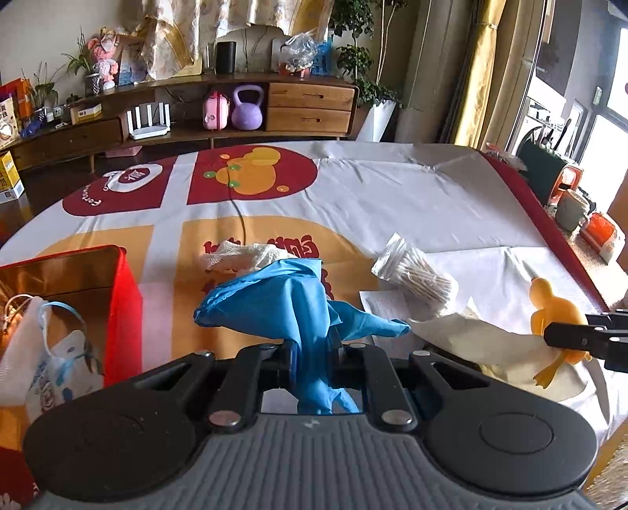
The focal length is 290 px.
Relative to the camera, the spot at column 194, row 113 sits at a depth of 159.7 cm.
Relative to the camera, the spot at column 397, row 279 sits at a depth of 29.0 cm.
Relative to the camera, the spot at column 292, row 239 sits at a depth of 35.1 cm.
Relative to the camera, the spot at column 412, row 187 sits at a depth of 50.2 cm.
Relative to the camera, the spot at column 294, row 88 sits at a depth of 141.6 cm.
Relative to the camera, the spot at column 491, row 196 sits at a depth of 50.6 cm.
